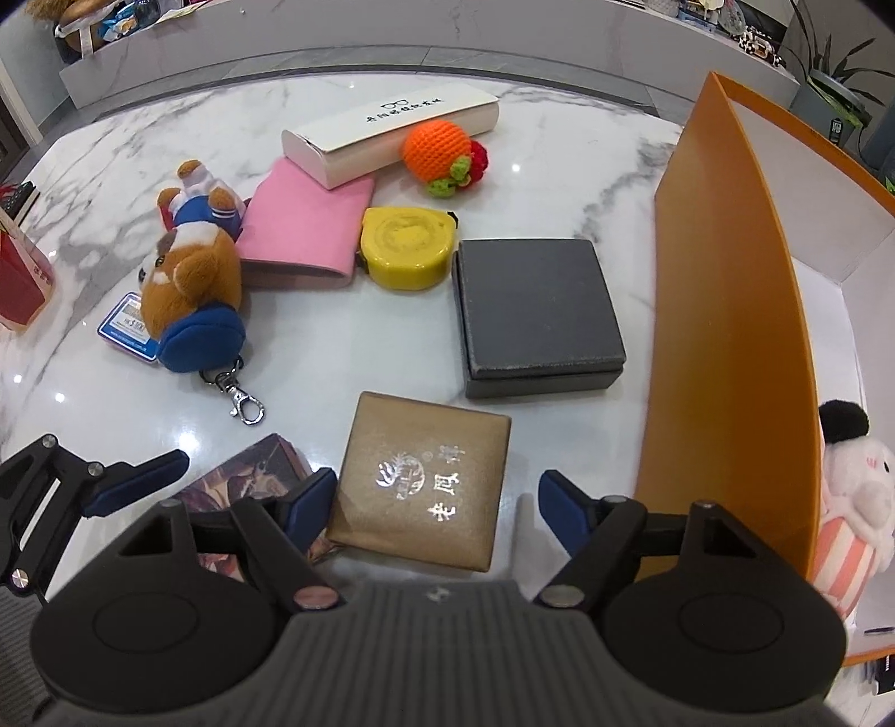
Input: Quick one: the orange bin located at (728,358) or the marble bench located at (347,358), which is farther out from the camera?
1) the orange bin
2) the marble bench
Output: 2) the marble bench
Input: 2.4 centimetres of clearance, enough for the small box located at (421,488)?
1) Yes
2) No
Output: 2) No
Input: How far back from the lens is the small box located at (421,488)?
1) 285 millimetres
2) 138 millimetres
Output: 2) 138 millimetres
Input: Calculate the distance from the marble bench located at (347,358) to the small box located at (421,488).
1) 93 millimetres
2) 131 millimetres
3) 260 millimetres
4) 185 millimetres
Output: 1) 93 millimetres
